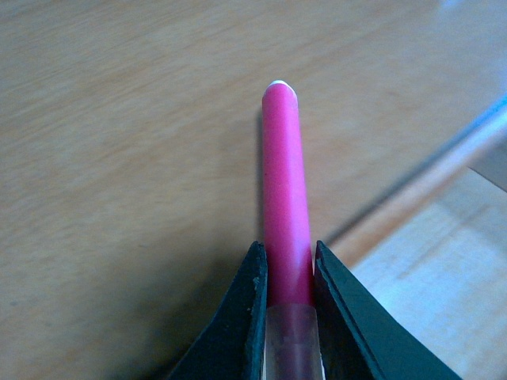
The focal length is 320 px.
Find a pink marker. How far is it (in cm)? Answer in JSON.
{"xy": [293, 352], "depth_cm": 8.0}
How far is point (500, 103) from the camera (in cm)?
15.5
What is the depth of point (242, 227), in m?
0.122
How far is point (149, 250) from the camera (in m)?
0.119
